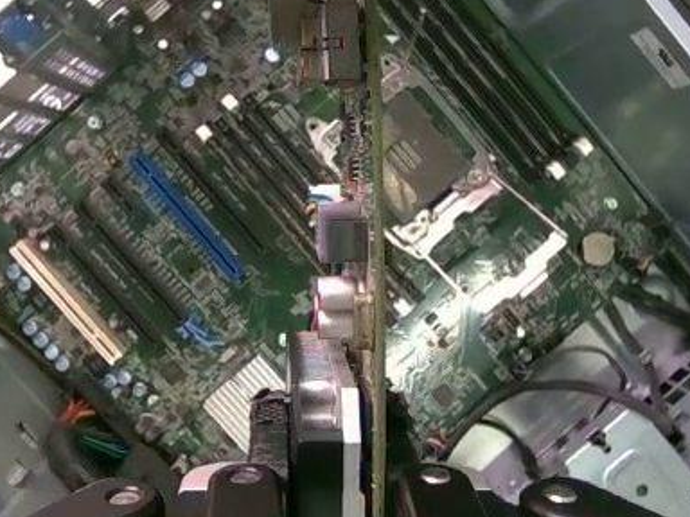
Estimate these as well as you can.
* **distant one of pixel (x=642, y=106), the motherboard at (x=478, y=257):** the motherboard at (x=478, y=257)
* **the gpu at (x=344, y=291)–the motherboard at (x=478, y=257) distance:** 0.28m
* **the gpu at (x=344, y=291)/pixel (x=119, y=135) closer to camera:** the gpu at (x=344, y=291)
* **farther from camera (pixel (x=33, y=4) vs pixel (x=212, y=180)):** pixel (x=212, y=180)
